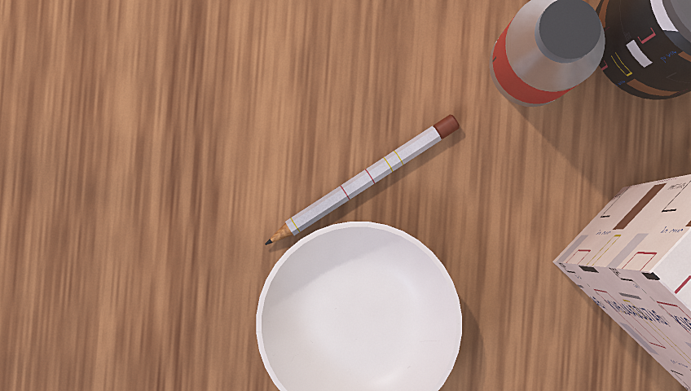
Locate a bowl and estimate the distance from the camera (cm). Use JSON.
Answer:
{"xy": [358, 313], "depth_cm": 63.2}

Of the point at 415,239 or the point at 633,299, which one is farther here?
the point at 415,239

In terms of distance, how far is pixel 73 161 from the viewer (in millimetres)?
640

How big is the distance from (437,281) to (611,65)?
0.510 ft

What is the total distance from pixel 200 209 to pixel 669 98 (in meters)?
0.281

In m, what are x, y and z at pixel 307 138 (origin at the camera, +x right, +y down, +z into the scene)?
(-0.022, -0.034, 0.640)

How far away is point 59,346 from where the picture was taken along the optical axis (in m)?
0.635

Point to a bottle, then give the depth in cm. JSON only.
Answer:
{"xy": [547, 50], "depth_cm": 53.5}

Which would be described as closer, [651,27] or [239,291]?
[651,27]

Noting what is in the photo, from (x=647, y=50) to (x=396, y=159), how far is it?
6.12 inches

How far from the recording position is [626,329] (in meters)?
0.626

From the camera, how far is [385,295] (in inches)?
24.90

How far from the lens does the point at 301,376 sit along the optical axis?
0.622m

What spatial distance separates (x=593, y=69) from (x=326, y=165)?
0.165m

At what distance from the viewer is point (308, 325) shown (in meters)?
0.632

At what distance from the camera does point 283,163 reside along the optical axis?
0.640 meters

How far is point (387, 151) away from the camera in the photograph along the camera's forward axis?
2.099 ft

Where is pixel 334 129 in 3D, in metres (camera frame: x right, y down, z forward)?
(-0.006, -0.038, 0.640)
